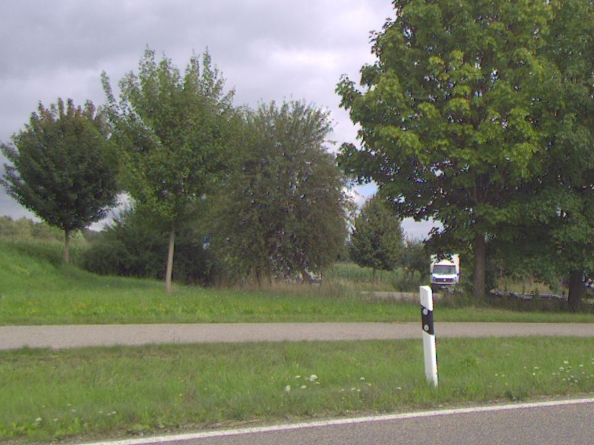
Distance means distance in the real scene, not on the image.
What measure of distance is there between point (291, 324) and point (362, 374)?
3.92m

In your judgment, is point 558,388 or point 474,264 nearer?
point 558,388

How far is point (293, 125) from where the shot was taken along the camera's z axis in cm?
3101

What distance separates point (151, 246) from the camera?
3660 centimetres

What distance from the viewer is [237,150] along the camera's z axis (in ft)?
73.0

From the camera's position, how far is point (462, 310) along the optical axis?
14686 mm

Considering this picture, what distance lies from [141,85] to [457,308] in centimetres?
1149

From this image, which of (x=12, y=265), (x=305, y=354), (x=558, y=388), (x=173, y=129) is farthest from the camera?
(x=12, y=265)

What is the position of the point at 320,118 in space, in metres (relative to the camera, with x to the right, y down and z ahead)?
(1.04, -4.41, 31.24)

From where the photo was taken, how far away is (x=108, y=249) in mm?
34668

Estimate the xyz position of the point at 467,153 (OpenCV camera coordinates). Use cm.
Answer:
(393, -151, 1600)

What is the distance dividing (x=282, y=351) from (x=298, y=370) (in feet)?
3.87

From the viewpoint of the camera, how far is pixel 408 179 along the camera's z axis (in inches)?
717

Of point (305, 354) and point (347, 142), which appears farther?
point (347, 142)

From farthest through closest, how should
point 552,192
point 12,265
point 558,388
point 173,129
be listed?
1. point 12,265
2. point 173,129
3. point 552,192
4. point 558,388

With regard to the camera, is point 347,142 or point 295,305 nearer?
point 295,305

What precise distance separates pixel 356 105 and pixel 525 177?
18.0ft

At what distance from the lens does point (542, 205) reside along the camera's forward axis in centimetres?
1643

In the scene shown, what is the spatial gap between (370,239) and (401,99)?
37.2 meters

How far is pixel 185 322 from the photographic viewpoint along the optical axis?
37.0 ft

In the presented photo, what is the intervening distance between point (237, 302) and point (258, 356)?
6.87m

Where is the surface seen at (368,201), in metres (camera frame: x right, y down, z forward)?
(5.56, -1.53, 54.18)

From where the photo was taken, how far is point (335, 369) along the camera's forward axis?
26.5 ft
